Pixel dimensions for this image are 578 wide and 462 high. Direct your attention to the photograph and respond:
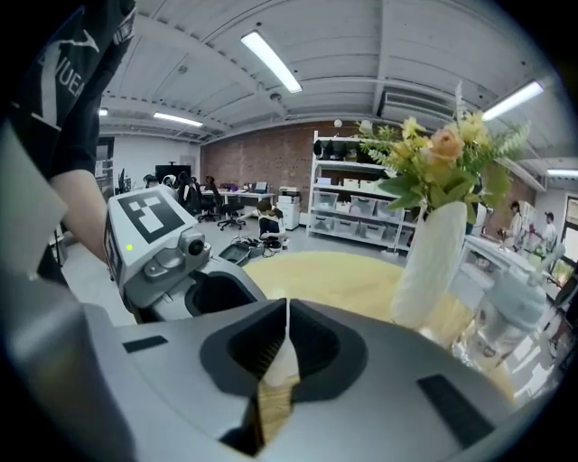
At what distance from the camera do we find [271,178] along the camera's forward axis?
3454mm

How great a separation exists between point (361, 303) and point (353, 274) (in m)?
0.097

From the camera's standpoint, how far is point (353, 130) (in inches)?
93.02

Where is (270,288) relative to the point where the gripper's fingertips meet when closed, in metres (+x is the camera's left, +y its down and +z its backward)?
(0.037, 0.064, -0.161)

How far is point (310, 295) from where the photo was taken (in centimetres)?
26.1

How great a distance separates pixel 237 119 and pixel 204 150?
2.061m

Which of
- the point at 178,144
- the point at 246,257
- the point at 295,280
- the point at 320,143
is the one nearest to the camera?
the point at 295,280

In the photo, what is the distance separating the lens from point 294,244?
2406mm

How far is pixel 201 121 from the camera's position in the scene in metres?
2.693

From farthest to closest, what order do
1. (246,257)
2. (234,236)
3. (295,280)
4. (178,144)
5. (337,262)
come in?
(178,144), (234,236), (246,257), (337,262), (295,280)

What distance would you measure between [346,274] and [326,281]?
0.215 feet

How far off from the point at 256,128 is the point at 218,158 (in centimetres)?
183.1

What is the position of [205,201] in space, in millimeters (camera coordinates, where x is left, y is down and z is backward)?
(2406, -852, -3372)

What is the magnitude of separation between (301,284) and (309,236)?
2.489 meters

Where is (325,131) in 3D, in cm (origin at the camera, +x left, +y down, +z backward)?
(-76.7, -228.3, -260.5)

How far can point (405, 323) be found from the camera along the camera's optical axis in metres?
0.154

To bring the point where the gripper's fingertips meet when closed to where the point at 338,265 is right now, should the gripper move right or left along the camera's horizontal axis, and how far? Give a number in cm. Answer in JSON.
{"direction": "right", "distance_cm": 13.8}

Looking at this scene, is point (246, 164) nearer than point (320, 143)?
No

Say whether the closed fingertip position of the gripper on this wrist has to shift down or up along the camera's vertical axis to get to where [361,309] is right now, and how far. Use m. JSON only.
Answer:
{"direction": "down", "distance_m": 0.100}

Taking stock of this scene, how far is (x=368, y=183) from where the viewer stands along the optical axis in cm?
205.9

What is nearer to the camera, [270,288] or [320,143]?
[270,288]

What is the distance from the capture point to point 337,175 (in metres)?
2.645

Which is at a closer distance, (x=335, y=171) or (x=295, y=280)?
(x=295, y=280)

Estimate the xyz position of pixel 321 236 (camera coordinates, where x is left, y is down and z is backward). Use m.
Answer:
(-0.633, 0.100, -2.784)

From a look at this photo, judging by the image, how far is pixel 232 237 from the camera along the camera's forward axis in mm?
2496

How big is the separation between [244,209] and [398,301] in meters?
4.090

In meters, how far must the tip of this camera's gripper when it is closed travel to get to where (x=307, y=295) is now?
0.176
